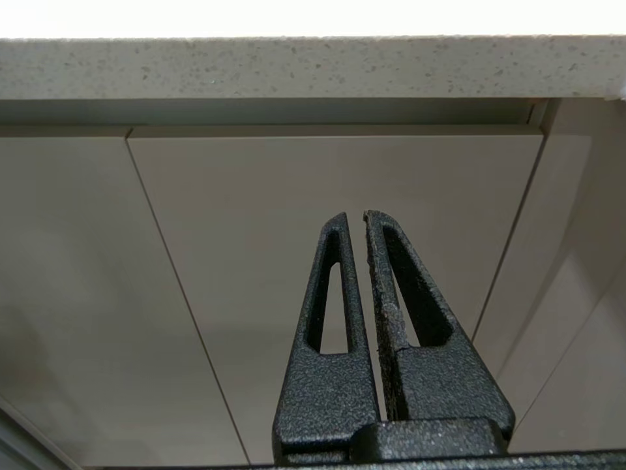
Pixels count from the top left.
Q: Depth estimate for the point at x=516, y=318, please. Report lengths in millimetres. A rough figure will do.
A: 451mm
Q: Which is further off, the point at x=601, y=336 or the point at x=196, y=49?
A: the point at x=601, y=336
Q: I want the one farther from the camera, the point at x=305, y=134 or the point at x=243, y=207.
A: the point at x=243, y=207
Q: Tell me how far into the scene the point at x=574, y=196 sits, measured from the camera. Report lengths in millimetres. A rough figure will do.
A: 344mm
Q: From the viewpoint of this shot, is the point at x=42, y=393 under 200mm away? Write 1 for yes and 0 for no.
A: 0
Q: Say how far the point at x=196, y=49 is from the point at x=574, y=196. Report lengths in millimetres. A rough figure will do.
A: 313mm
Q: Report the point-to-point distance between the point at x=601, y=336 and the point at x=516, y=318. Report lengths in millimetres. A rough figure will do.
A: 134mm
